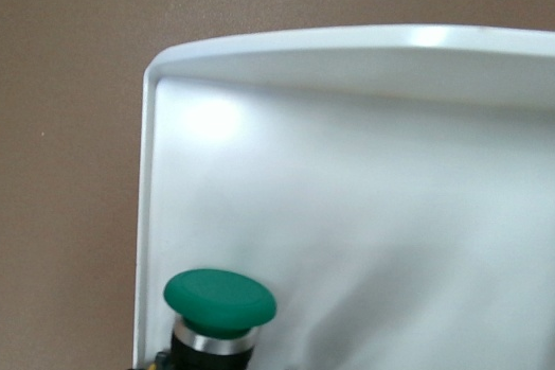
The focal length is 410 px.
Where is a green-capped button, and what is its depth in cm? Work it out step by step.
Pixel: (219, 302)
Edges: (164, 294), (274, 313)
Apparent size = √((274 - 164)² + (313 - 294)²) = 112 px
Physical size ≈ 3.9 cm
Depth = focal length · physical size / apparent size = 410 · 3.9 / 112 = 14.3 cm
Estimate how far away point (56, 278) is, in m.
0.245
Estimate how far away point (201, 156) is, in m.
0.149
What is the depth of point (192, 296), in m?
0.140
